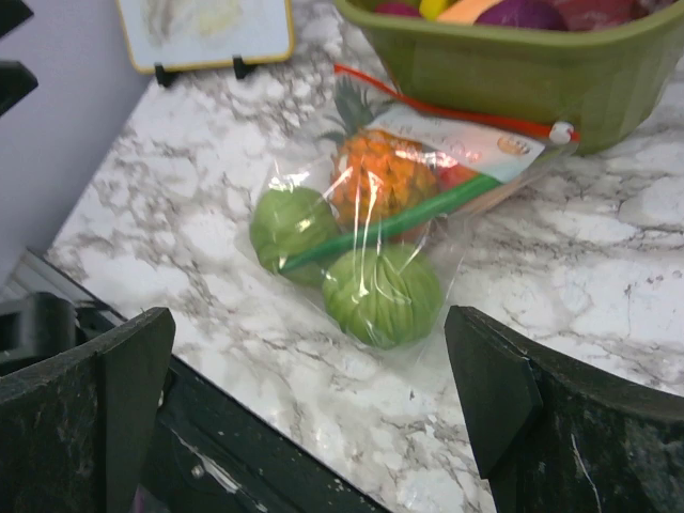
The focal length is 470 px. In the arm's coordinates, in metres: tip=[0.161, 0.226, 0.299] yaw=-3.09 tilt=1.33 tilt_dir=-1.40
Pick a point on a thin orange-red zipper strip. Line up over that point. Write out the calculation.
Thin orange-red zipper strip: at (525, 127)
Going straight down, the gripper lands at: (466, 407)
Offset right in the picture ≈ 0.086 m
Offset up in the picture ≈ 0.211 m
Picture right, in the arm's axes = (cos(yaw), sin(yaw)) = (cos(-3.09), sin(-3.09)) = (-0.999, -0.052)
Picture up, in the arm's axes = (-sin(yaw), cos(yaw)) = (0.052, -0.999)
Move = offset right · picture right + offset up · picture up = 0.086 · (-0.999, -0.052) + 0.211 · (0.052, -0.999) = (-0.075, -0.215) m
Goal = tip + move = (0.161, 0.226) + (-0.075, -0.215) = (0.086, 0.011) m
Length of the move = √((-0.075)² + (-0.215)²) = 0.228 m
Already lined up (within 0.02 m)? 0.228 ≥ 0.02, so no
